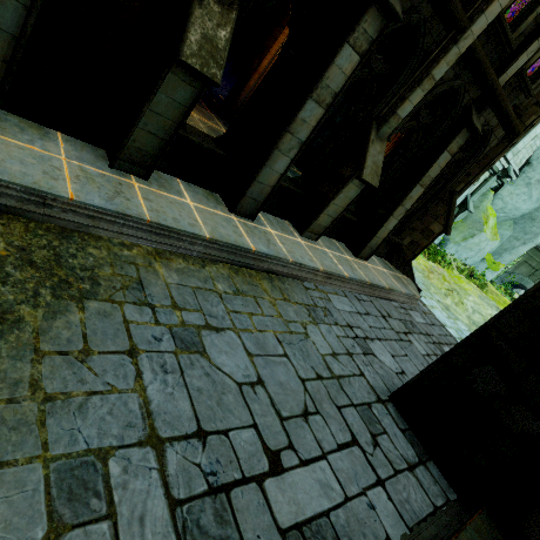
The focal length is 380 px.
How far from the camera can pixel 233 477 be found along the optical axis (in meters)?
3.68

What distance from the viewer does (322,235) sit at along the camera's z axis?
971cm

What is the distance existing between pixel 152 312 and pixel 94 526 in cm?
217

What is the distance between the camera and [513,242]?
23.5 metres

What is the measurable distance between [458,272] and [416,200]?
11.3m

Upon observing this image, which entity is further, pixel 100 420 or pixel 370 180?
pixel 370 180

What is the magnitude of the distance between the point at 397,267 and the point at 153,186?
1006 centimetres

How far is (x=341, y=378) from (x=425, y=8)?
694 cm

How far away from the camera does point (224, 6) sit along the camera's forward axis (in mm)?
4996

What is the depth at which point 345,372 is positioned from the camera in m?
6.53

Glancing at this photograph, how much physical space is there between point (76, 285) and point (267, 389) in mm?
2594

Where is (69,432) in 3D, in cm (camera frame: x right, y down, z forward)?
(-156, 124, 293)

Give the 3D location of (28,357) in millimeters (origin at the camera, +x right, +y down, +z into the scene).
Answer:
(-2029, 728, 3078)

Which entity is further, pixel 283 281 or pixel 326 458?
pixel 283 281

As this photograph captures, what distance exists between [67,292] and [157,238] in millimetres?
1876

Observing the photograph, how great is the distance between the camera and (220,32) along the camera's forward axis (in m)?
5.01

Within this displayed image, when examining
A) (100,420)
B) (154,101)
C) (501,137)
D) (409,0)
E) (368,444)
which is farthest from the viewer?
(501,137)

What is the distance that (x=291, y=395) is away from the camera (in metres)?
5.14

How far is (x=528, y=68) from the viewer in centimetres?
1002

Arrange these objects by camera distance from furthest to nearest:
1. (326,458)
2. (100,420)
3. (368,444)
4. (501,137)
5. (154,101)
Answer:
(501,137) → (368,444) → (154,101) → (326,458) → (100,420)

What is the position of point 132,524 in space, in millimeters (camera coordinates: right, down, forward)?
(-1003, 1806, 2828)

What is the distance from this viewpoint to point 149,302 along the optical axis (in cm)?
453
